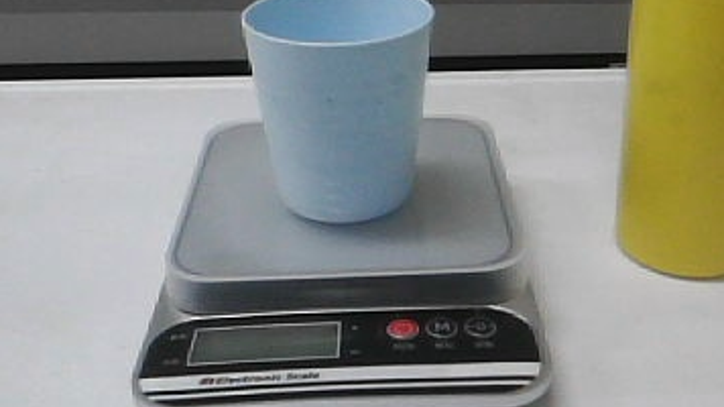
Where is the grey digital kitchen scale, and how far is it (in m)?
(273, 318), 0.377 m
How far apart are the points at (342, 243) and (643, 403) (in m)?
0.13
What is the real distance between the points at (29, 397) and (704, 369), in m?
0.25
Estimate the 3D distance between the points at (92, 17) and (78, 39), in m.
0.02
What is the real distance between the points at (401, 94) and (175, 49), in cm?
32.8
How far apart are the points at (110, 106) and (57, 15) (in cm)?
8.6
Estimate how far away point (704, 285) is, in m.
0.43
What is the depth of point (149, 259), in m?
0.46
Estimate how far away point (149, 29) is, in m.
0.66
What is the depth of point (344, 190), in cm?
39.5
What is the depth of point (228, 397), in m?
0.34
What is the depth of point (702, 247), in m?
0.43
